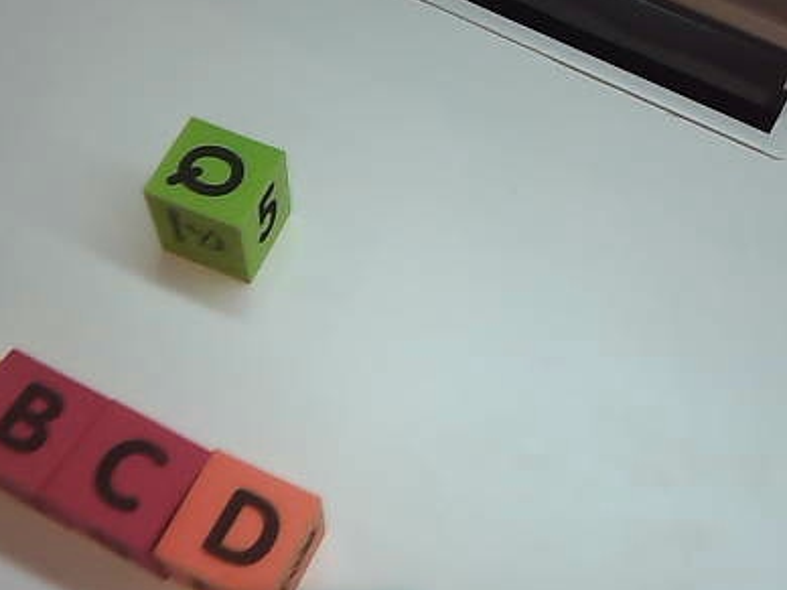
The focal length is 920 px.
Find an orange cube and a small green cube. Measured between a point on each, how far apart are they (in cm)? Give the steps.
Orange cube: pixel (244, 530), depth ~ 37.3 cm
Small green cube: pixel (220, 195), depth ~ 43.9 cm
Gap in the image plane ~ 15.2 cm
Depth gap = 43.9 - 37.3 = 6.6 cm
Distance = sqrt(gap in the image plane**2 + depth gap**2) = sqrt(15.2**2 + 6.6**2) = 16.6 cm
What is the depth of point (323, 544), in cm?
42.3
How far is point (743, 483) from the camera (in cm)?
44.2
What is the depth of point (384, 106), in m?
0.529
